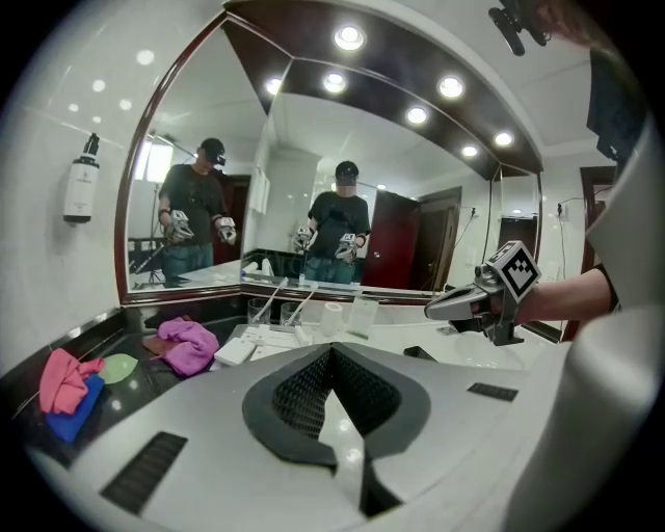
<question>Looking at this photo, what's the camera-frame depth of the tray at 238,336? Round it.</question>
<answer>~0.4 metres</answer>
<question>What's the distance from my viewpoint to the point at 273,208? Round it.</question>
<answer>~1.8 metres</answer>
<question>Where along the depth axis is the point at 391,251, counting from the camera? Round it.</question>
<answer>~2.1 metres</answer>
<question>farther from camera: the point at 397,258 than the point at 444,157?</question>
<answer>Yep</answer>
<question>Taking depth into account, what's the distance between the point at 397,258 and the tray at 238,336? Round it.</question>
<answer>~2.2 metres</answer>
